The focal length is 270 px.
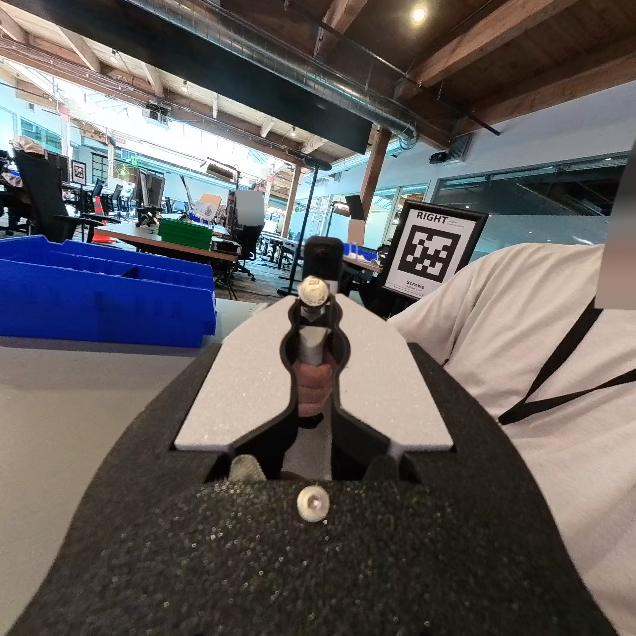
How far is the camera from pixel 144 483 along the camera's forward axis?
5.6cm

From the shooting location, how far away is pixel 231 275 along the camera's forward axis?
14.499ft

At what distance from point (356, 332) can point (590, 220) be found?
4.484 meters

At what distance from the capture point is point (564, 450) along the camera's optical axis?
305 mm

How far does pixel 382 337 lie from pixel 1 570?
242mm

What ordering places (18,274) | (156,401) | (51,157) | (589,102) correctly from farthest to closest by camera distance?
(51,157)
(589,102)
(18,274)
(156,401)

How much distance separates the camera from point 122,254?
1.698 feet

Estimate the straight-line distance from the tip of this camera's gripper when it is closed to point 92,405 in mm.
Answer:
278

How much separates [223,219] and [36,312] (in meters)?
3.239

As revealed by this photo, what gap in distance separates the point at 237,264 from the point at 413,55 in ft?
12.090

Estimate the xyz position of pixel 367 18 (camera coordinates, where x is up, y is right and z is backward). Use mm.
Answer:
(3221, 537, -2872)

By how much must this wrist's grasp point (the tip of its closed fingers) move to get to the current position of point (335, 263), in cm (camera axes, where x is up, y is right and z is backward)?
(5.2, 2.1, -15.7)

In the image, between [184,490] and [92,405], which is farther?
[92,405]

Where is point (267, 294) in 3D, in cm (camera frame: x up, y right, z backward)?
(34.3, -74.3, -392.3)

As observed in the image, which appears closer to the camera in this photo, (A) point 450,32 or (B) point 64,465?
(B) point 64,465

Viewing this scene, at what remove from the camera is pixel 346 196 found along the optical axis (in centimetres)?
251.7

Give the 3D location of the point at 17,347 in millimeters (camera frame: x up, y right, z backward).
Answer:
(-36, -369, -328)

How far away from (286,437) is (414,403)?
3.6 centimetres

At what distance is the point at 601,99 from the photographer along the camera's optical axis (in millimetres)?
2668

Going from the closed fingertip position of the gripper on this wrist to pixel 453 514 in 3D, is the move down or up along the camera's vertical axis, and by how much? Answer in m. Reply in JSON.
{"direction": "down", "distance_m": 0.044}

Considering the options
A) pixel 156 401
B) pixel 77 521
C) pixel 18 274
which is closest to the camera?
pixel 77 521

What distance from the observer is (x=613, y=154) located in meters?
2.559

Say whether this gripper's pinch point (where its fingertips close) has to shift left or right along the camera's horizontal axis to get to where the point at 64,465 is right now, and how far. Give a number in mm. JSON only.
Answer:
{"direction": "left", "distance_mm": 197}

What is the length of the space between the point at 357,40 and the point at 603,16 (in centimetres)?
227.0

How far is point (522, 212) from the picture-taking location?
3.634 meters

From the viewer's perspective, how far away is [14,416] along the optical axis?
237 millimetres

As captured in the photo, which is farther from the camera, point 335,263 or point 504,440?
point 335,263
